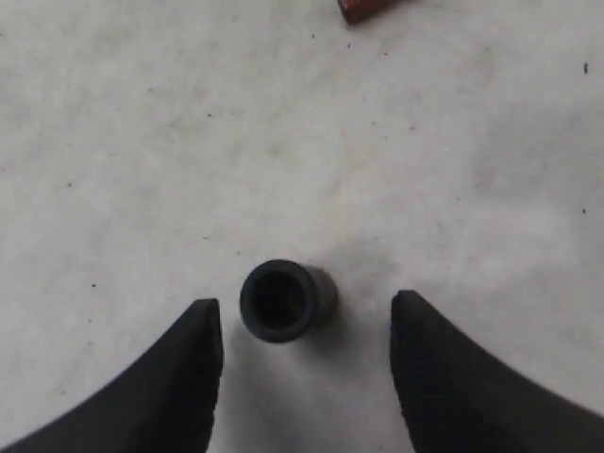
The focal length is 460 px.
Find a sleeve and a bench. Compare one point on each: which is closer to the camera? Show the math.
Sleeve: pixel (281, 300), depth ≈ 12.8 cm
Bench: pixel (142, 142), depth ≈ 15.3 cm
Compare the depths: 12.8 < 15.3
Closer to the camera: sleeve
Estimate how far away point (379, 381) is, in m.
0.125
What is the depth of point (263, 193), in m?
0.142
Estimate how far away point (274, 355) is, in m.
0.132
